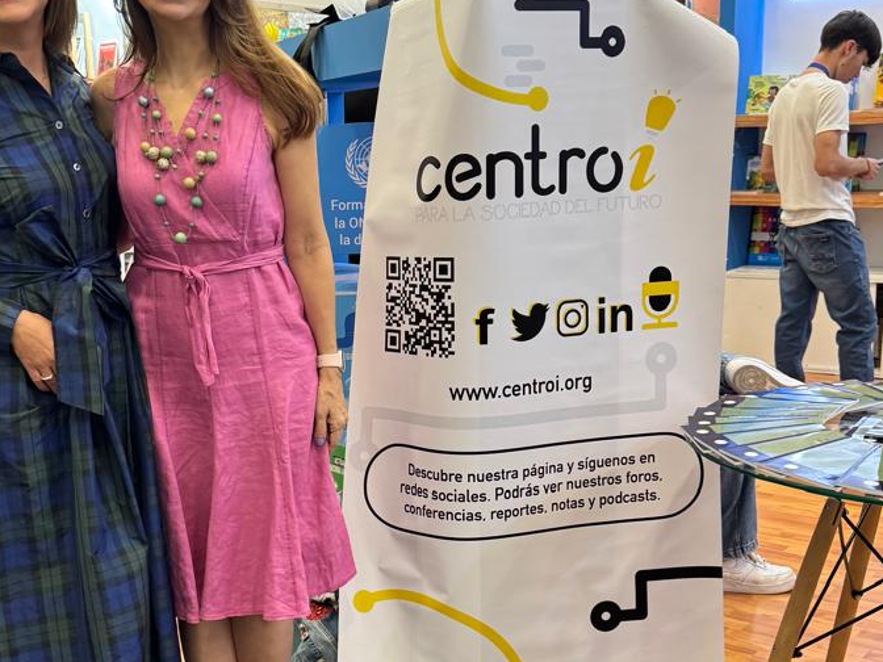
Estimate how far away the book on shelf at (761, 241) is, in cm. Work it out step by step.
Edge pixels: (764, 208), (764, 267)
True size ~ 31.1 cm
Size in pixels = 267 - 208 = 59 px
Focal length ~ 1140 px
Depth = focal length * true size / size in pixels = 1140 * 31.1 / 59 = 600.9 cm
